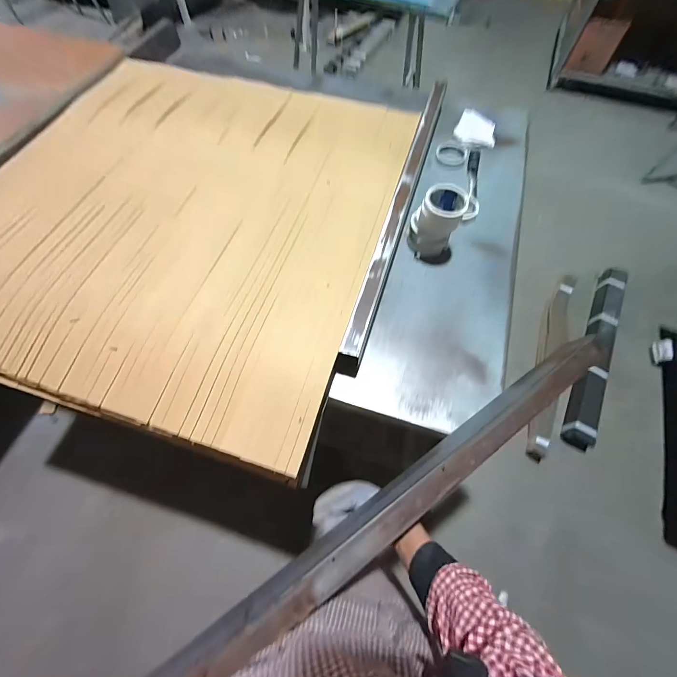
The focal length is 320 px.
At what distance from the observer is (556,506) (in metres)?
1.261

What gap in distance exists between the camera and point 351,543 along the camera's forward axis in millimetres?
416

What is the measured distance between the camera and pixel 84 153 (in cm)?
92.8

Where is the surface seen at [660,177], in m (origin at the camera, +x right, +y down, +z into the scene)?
(1.869, -0.930, 1.875)

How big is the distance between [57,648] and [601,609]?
76.98 inches

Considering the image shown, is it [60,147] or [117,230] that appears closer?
[117,230]

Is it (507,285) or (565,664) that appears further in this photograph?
(565,664)

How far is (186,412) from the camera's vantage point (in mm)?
581

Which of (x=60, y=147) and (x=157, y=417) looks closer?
(x=157, y=417)

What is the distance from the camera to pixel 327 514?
53.9 centimetres

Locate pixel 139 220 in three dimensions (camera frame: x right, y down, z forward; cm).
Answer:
(-47.3, -28.1, 77.3)

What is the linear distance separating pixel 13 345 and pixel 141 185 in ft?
1.521

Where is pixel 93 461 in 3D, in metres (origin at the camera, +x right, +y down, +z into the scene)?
(-1.065, 0.538, 1.405)

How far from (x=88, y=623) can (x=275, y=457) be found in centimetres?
145.2

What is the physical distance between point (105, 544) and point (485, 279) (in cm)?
177.5

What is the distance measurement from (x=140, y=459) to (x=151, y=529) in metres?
0.329

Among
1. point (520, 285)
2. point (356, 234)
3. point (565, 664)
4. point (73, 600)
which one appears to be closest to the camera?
point (356, 234)

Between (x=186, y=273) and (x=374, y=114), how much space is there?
2.258 feet

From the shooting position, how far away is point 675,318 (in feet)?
4.612

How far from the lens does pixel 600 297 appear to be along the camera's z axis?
1563mm

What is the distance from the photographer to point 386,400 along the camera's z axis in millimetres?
649

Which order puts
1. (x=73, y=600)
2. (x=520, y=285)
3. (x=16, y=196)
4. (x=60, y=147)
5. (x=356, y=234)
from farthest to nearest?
(x=520, y=285), (x=73, y=600), (x=60, y=147), (x=16, y=196), (x=356, y=234)

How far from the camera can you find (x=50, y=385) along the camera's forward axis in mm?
617
